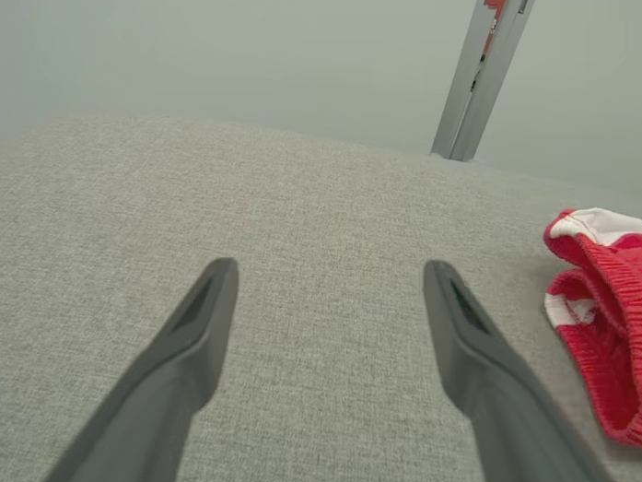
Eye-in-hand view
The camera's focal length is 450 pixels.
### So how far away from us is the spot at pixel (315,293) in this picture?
0.239 meters

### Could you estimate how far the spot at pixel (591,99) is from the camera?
0.685 meters

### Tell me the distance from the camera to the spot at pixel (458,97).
0.699 meters

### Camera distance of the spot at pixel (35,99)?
0.742 meters

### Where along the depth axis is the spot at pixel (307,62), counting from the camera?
0.683 meters

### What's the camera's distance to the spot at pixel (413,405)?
0.193 meters

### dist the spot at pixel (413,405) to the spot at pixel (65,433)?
0.140 meters

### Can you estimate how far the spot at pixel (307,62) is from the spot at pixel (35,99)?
0.463 meters

